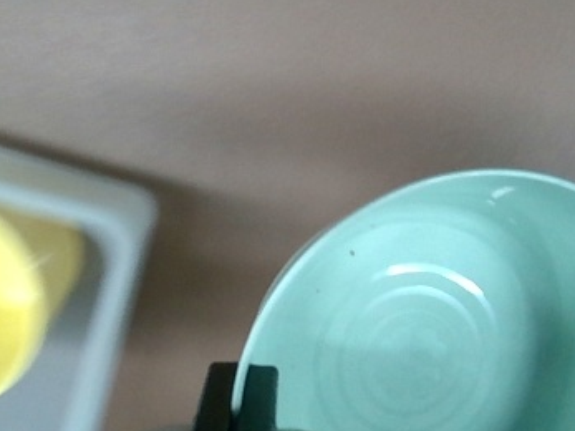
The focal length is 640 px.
(1) What depth would a depth sensor at the camera report for point (388, 269)? Reply in plain English.
Solution: Along the camera's viewing axis, point (388, 269) is 19.8 centimeters out.
(2) Point (128, 213) is it farther from camera than point (511, 290)? (yes/no)
Solution: Yes
(3) Say the depth of point (461, 72). Reply in plain English.
Solution: In this image, the depth of point (461, 72) is roughly 28.7 centimeters.
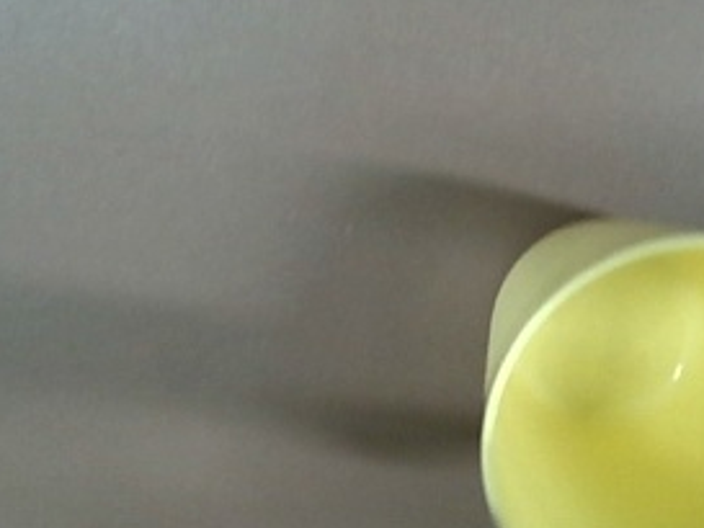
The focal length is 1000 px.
(4) What depth would a depth sensor at the camera report for point (168, 385)? Reply in plain English.
Solution: Along the camera's viewing axis, point (168, 385) is 26.1 centimeters out.
(5) Say the depth of point (630, 318). Reply in plain English.
Solution: In this image, the depth of point (630, 318) is roughly 25.0 centimeters.
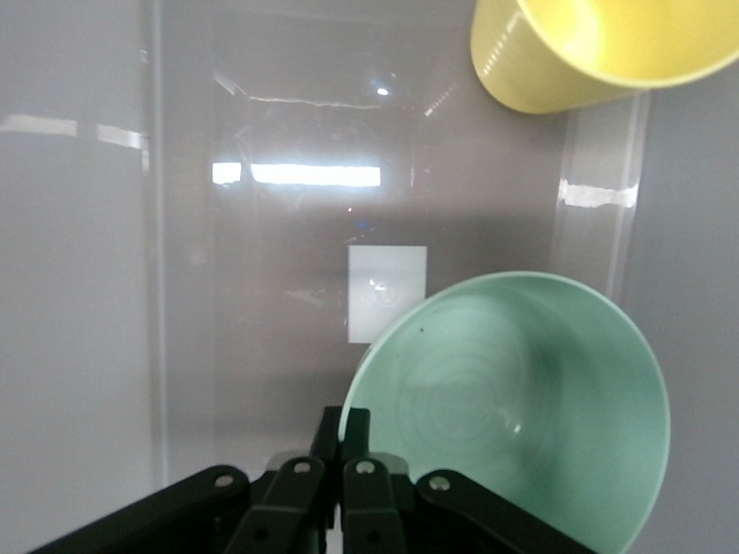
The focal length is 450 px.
(6) What depth would a depth sensor at the camera report for point (305, 173)? Reply in plain English.
Solution: Along the camera's viewing axis, point (305, 173) is 20.0 centimeters out.
(7) Say the depth of point (395, 537). Reply in plain English.
Solution: In this image, the depth of point (395, 537) is roughly 8.6 centimeters.
